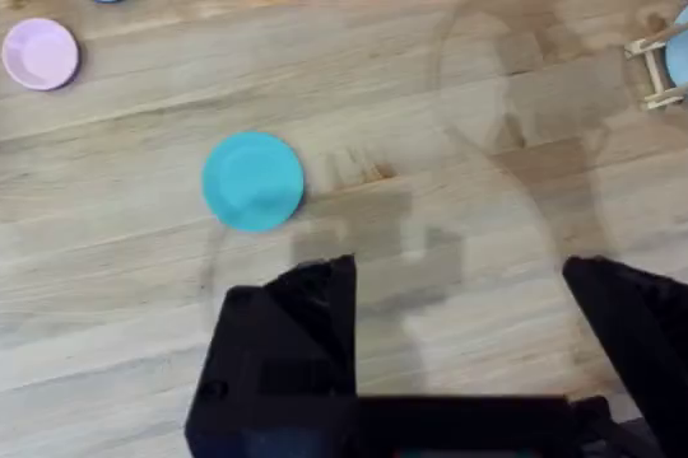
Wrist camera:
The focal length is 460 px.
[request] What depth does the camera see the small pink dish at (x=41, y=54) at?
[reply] 52.2 centimeters
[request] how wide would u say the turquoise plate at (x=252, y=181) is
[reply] 11.7 centimeters
